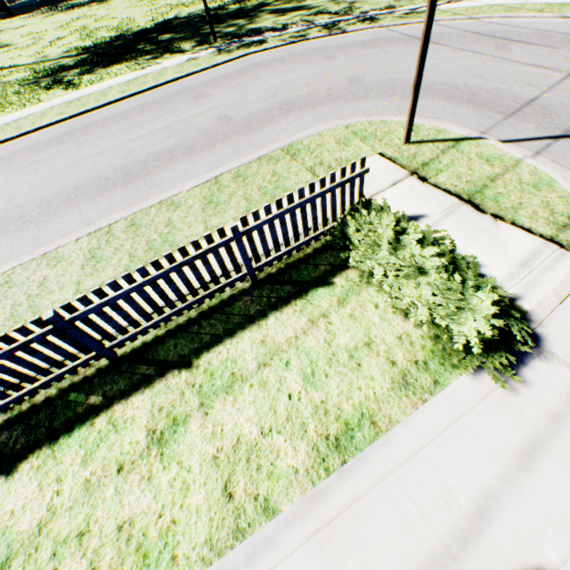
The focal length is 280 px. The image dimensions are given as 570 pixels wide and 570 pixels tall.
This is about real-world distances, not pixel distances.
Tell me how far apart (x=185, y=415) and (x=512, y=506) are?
3.69 m

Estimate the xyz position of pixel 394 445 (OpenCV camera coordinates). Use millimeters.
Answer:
(1230, 1812, 3213)

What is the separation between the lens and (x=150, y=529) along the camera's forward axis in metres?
3.09

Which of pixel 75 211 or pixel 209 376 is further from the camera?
pixel 75 211

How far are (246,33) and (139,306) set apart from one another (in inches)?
717

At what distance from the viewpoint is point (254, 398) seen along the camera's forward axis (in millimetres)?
3770

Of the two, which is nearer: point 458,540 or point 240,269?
point 458,540

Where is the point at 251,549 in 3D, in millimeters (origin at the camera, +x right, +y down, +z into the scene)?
(-336, 2657, 2867)

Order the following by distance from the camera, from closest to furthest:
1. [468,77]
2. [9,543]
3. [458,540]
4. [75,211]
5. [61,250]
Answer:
[458,540]
[9,543]
[61,250]
[75,211]
[468,77]

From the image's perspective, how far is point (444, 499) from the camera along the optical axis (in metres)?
2.87

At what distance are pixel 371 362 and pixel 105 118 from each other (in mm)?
13377

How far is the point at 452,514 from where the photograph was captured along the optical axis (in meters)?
2.80

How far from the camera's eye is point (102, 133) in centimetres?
1023

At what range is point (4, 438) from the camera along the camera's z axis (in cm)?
395

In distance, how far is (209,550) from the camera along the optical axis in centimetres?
291

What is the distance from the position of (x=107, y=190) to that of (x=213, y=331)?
19.4 feet

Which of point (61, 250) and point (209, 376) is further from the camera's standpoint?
point (61, 250)

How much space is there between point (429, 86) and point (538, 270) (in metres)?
7.16

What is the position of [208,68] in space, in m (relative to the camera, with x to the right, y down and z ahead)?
(-3.46, -9.86, 12.95)

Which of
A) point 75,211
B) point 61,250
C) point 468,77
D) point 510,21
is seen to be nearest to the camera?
point 61,250

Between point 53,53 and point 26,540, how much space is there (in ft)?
101

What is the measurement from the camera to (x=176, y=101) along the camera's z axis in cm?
1109

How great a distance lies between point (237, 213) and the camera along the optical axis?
19.9 ft
